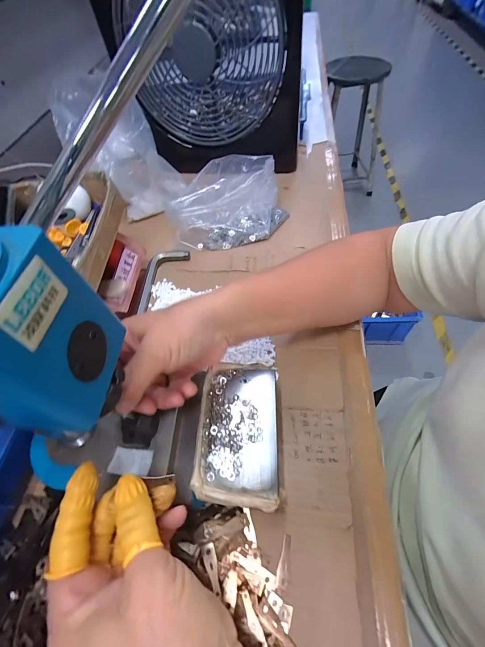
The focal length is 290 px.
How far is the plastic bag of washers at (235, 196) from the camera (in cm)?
45.3
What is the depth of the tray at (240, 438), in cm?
26.2
